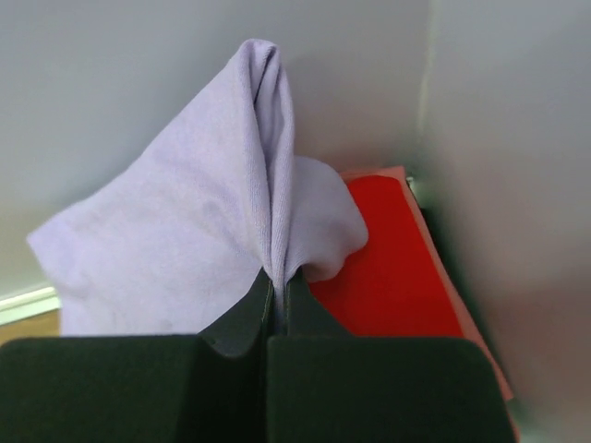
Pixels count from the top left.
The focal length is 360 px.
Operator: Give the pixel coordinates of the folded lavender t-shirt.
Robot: (194, 240)
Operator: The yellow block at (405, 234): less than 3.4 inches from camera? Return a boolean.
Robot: not in the image
